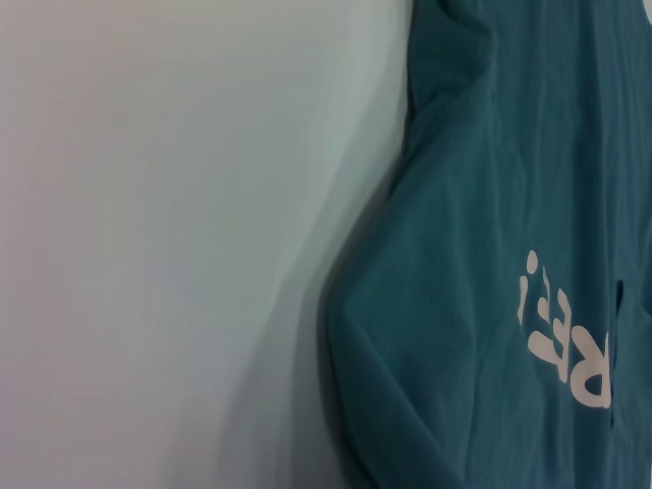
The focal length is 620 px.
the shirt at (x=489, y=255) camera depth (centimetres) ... 28
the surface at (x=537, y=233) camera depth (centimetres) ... 37
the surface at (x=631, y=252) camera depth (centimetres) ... 54
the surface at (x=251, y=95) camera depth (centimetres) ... 18
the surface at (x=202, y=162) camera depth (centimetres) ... 17
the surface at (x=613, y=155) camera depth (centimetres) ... 52
